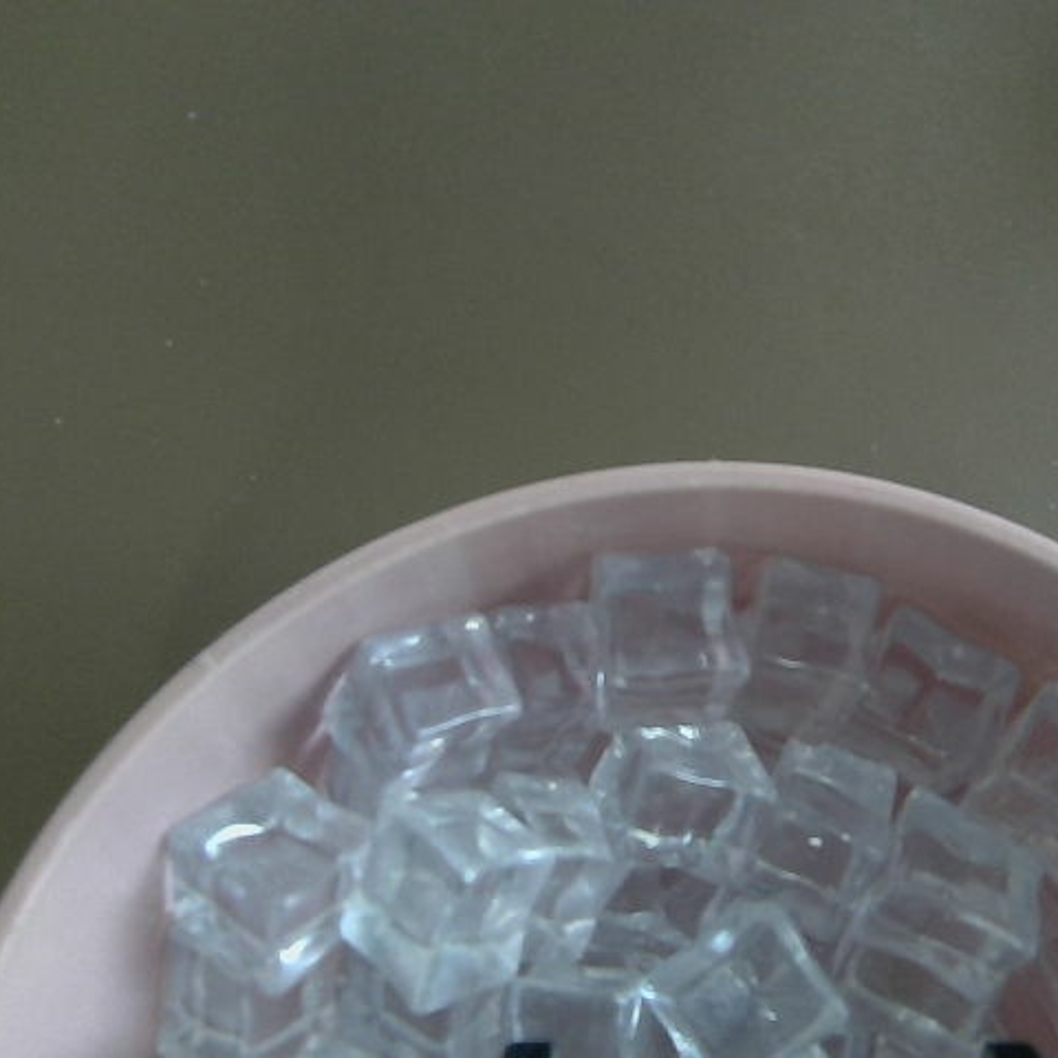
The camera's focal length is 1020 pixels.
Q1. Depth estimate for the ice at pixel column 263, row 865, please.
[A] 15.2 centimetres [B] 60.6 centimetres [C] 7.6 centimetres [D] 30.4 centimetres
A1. A

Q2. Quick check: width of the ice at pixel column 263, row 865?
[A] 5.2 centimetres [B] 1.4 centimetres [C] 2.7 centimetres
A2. C

